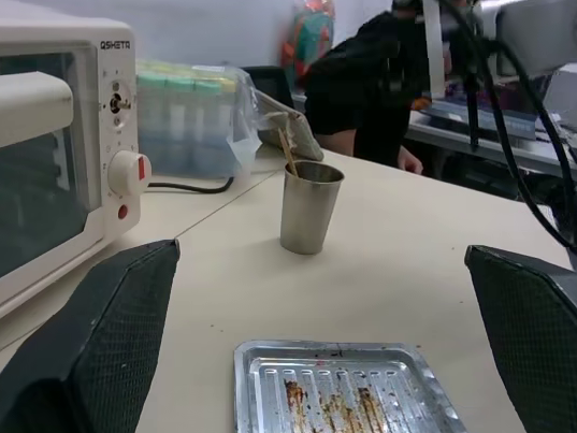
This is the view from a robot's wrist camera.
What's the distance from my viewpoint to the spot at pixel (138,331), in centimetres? 7.5 cm
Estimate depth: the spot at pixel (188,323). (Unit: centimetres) 32.8 cm
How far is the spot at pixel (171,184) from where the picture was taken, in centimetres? 54.1 cm
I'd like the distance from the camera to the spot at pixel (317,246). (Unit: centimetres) 44.6 cm
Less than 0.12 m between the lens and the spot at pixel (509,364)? yes
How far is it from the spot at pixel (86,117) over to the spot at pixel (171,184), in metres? 0.244 m
